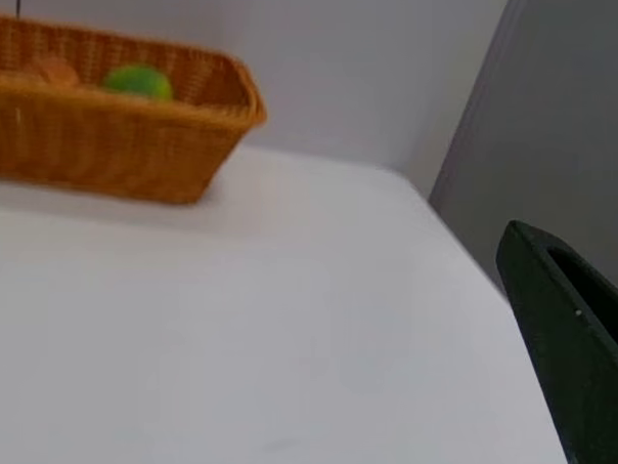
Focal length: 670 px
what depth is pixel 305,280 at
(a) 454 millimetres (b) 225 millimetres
a
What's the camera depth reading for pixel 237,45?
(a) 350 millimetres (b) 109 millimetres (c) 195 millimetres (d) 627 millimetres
d
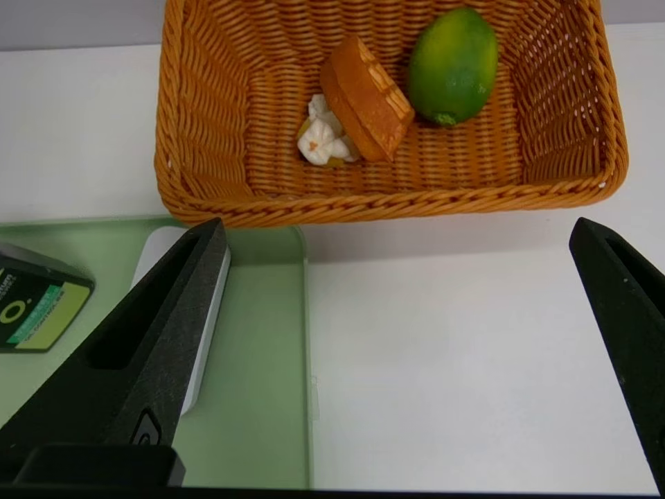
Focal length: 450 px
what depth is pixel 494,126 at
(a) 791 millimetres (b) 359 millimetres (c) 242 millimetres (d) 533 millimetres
b
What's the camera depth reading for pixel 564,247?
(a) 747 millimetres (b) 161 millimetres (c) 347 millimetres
c
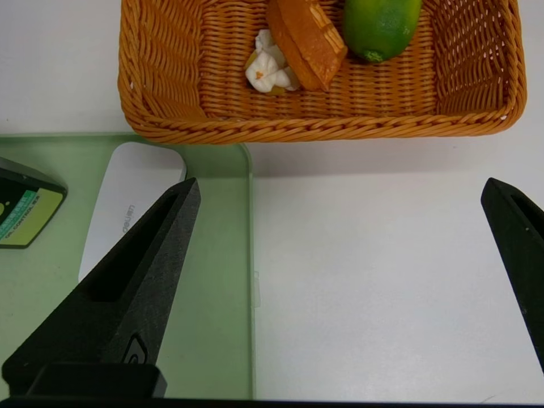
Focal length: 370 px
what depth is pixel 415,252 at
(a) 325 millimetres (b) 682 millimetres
a
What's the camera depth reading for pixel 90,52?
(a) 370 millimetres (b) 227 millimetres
a
